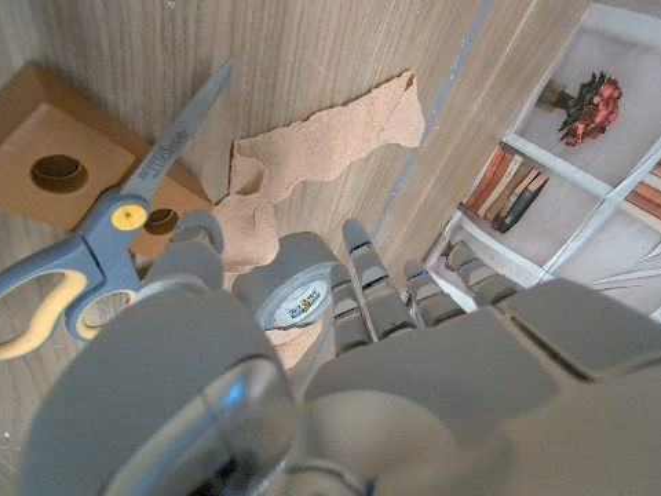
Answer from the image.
<question>If you stretched a string from pixel 441,55 straight to pixel 645,155, how long would it be?
a. 20.1 cm
b. 35.1 cm</question>
<answer>b</answer>
<question>Need to know how much deeper pixel 6,460 is than pixel 110,97.
a. 6.8 cm
b. 14.2 cm</question>
<answer>b</answer>
<question>Along the viewing direction, how far away is pixel 541,126?
a. 83.8 cm
b. 29.5 cm
c. 141.4 cm
d. 49.7 cm</question>
<answer>d</answer>
